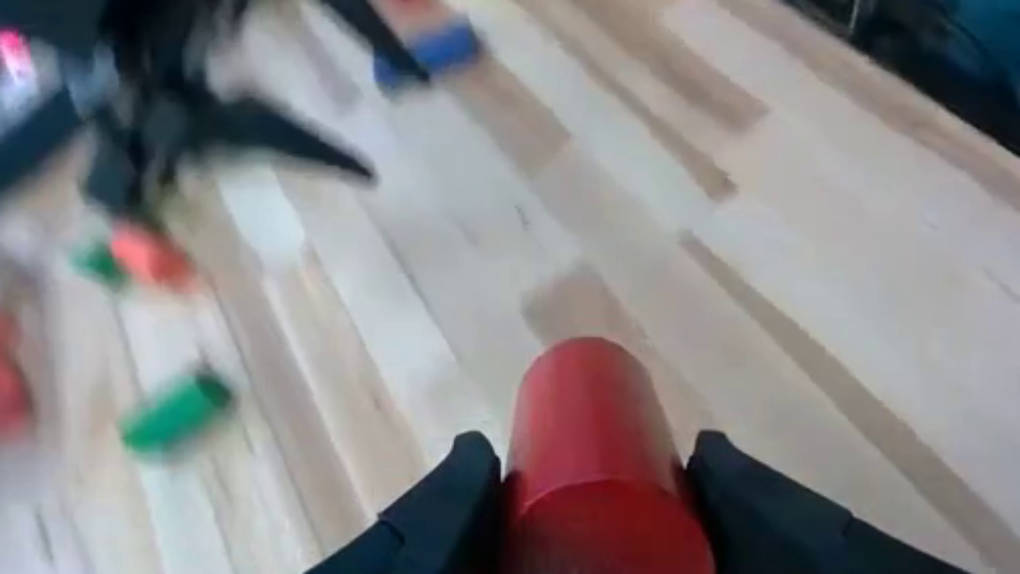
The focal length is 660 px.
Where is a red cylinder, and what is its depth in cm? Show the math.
Pixel: (597, 499)
Edge pixels: (507, 506), (689, 506)
Size in pixels = 689 - 507 = 182 px
True size ≈ 2.3 cm
Depth = focal length × true size / size in pixels = 660 × 2.3 / 182 = 8.3 cm
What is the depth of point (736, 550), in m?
0.082
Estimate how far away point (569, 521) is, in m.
0.084
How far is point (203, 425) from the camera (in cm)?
41.5
